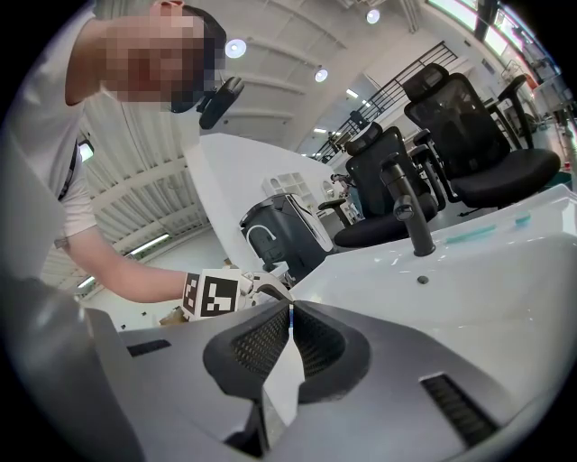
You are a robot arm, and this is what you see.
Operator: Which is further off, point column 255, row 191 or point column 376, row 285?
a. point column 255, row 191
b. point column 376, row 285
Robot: a
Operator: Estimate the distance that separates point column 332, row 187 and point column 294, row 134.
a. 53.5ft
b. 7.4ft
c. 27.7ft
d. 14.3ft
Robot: d
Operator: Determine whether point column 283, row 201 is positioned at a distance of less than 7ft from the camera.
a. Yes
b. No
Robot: a
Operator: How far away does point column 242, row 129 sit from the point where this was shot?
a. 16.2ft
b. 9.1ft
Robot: a
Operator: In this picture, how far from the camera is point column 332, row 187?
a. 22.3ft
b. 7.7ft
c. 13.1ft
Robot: c
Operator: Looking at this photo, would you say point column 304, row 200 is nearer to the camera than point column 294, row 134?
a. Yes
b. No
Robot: a
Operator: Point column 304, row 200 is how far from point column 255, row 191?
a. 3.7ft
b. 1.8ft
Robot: a
